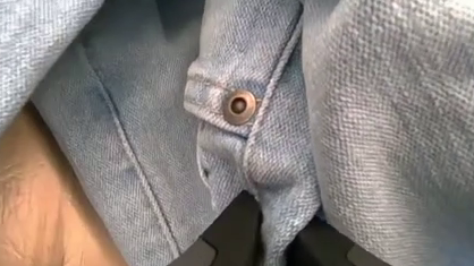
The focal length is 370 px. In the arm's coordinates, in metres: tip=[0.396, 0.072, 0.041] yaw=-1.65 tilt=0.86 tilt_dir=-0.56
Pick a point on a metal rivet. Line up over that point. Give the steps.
Metal rivet: pixel (238, 105)
Going straight down, the gripper lands at: (267, 219)
Error right in the picture ≈ -0.019 m
Error up in the picture ≈ 0.025 m
Picture right, in the arm's axes = (cos(yaw), sin(yaw)) = (cos(-1.65), sin(-1.65)) = (-0.079, -0.997)
Picture up, in the arm's axes = (-sin(yaw), cos(yaw)) = (0.997, -0.079)
Move = error right × picture right + error up × picture up = -0.019 × (-0.079, -0.997) + 0.025 × (0.997, -0.079) = (0.026, 0.017) m
Goal = tip + move = (0.396, 0.072) + (0.026, 0.017) = (0.422, 0.089) m
Length of the move = √(0.026² + 0.017²) = 0.031 m
Lined up to begin with (within 0.02 m)? 0.031 ≥ 0.02, so no
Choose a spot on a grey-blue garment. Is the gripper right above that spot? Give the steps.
Grey-blue garment: pixel (270, 195)
Going straight down, the gripper lands at: (267, 219)
Error right in the picture ≈ -0.010 m
Error up in the picture ≈ 0.002 m
Picture right, in the arm's axes = (cos(yaw), sin(yaw)) = (cos(-1.65), sin(-1.65)) = (-0.079, -0.997)
Picture up, in the arm's axes = (-sin(yaw), cos(yaw)) = (0.997, -0.079)
Move = error right × picture right + error up × picture up = -0.010 × (-0.079, -0.997) + 0.002 × (0.997, -0.079) = (0.003, 0.010) m
Goal = tip + move = (0.396, 0.072) + (0.003, 0.010) = (0.399, 0.082) m
Length of the move = √(0.003² + 0.010²) = 0.010 m
Lined up (within 0.02 m)? 0.010 < 0.02, so yes
